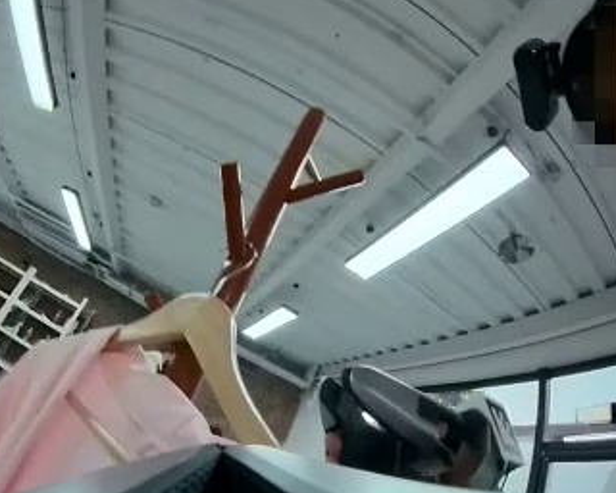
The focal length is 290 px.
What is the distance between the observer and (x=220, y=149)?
2.067 metres

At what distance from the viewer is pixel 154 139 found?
2.095m

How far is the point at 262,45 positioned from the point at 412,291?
2228 mm

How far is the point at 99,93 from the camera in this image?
1700 millimetres

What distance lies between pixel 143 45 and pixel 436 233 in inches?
80.48

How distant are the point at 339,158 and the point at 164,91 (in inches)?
48.70

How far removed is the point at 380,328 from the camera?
11.055ft

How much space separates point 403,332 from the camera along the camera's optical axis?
129.35 inches

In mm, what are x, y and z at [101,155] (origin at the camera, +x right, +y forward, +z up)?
(-1727, 2123, 894)

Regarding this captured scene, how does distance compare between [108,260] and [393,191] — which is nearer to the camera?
[393,191]

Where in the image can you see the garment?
(58, 411)

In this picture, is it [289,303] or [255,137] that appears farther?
[289,303]

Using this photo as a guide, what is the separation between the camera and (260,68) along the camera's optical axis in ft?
5.128

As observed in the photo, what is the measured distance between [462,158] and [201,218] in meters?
2.186

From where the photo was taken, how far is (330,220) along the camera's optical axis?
211.4 cm

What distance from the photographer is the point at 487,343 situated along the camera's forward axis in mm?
2688

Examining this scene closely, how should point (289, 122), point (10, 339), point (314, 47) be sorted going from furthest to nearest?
point (10, 339), point (289, 122), point (314, 47)

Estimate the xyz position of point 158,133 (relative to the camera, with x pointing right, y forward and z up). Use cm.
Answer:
(-109.5, 204.5, 92.7)
